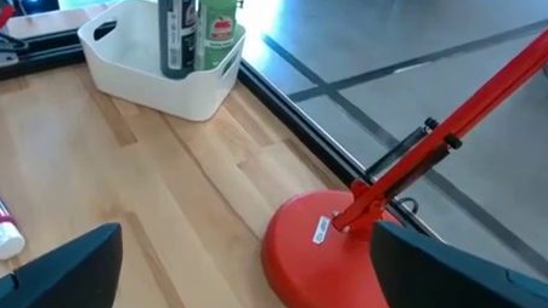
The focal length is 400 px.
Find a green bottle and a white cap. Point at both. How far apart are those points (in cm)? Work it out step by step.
Green bottle: at (214, 45), depth ~ 50.7 cm
White cap: at (4, 239), depth ~ 34.7 cm
Offset across the image ~ 29.0 cm
Depth offset = 50.7 - 34.7 = 16.0 cm
Straight-line distance = sqrt(offset across the image**2 + depth offset**2) = sqrt(29.0**2 + 16.0**2) = 33.1 cm
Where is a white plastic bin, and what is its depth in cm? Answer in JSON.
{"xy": [195, 95], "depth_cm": 48.3}
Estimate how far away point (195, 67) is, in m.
0.558
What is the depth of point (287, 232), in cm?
37.3
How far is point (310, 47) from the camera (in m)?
2.356
